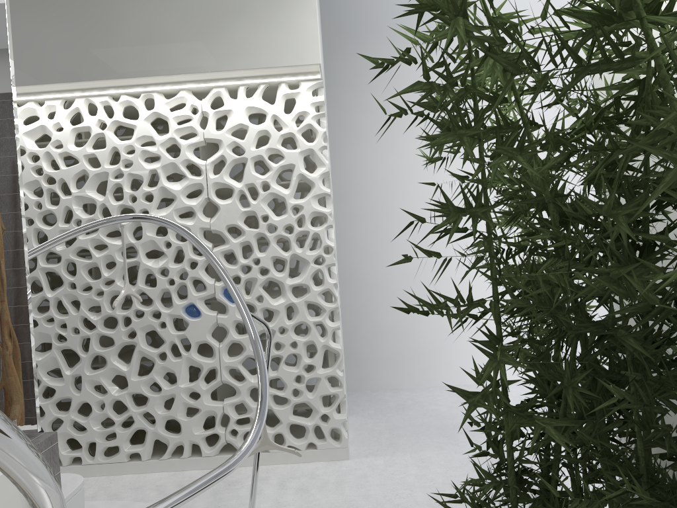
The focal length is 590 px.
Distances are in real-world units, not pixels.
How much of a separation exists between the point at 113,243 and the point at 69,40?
158cm

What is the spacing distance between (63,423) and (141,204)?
1.92 meters

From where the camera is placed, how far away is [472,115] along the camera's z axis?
7018mm

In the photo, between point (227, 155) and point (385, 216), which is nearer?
point (227, 155)

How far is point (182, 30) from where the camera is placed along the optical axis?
4.38m

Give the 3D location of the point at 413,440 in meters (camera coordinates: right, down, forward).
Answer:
(0.66, 1.64, 5.17)

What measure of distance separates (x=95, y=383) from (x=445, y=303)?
400cm

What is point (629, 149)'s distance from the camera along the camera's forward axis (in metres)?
1.09

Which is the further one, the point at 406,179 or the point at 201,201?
the point at 406,179

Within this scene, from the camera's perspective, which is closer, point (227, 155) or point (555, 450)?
point (555, 450)

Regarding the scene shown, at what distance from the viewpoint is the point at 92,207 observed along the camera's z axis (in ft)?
16.8

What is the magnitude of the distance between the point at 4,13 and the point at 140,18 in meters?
1.97

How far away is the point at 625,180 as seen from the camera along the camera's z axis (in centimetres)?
210

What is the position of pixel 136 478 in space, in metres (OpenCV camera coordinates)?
(-1.62, 1.80, 4.71)

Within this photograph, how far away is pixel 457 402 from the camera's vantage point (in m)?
6.27

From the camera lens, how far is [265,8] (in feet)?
14.3

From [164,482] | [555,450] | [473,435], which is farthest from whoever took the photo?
[473,435]

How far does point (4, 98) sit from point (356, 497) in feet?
10.6

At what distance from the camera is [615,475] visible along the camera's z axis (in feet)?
5.73

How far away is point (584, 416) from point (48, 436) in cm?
223

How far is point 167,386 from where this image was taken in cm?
483

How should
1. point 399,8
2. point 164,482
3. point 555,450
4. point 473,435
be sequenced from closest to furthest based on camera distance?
point 555,450 < point 164,482 < point 473,435 < point 399,8

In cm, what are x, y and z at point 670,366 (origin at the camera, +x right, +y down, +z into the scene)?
(113, 38, 199)
